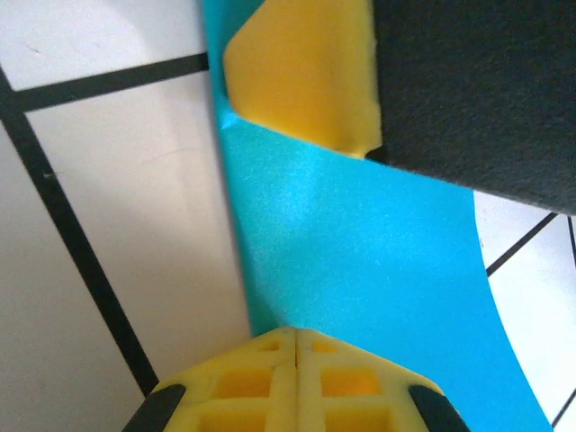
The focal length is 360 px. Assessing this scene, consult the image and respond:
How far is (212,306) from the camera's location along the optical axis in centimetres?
8.5

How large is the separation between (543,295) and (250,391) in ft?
0.530

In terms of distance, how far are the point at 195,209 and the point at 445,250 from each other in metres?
0.088

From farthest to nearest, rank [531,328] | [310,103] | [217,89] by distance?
[531,328] > [217,89] > [310,103]

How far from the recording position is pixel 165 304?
0.260ft

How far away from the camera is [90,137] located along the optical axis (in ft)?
0.231

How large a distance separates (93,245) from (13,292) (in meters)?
0.015

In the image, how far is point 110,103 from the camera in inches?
2.84

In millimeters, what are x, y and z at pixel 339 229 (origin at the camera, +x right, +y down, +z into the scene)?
(15, 3, 99)

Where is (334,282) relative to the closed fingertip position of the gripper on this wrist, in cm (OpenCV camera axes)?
(1.2, -1.6, 0.6)

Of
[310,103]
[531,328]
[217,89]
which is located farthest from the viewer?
[531,328]

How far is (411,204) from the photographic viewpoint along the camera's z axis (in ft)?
0.372

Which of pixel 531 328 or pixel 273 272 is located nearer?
pixel 273 272

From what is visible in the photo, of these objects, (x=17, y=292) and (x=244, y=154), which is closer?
(x=17, y=292)

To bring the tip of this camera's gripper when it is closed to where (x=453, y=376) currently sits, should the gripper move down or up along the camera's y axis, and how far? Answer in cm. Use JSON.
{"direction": "down", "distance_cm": 2.5}

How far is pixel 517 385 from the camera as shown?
15.8cm

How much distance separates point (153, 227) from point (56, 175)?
0.068ft

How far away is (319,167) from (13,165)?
6.6cm

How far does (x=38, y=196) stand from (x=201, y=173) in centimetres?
3.2

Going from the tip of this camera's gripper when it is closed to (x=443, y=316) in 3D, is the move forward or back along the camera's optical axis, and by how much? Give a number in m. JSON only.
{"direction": "forward", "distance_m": 0.032}

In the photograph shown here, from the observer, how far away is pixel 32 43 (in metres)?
0.065

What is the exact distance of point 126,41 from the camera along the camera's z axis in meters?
0.073

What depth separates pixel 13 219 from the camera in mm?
65

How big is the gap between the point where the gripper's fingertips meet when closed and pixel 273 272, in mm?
21

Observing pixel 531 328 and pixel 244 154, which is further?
pixel 531 328

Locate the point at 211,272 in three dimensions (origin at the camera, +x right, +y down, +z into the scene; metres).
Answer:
(-0.018, 0.013, 0.085)

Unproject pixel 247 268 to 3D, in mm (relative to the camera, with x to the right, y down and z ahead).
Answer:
(-10, 13, 89)
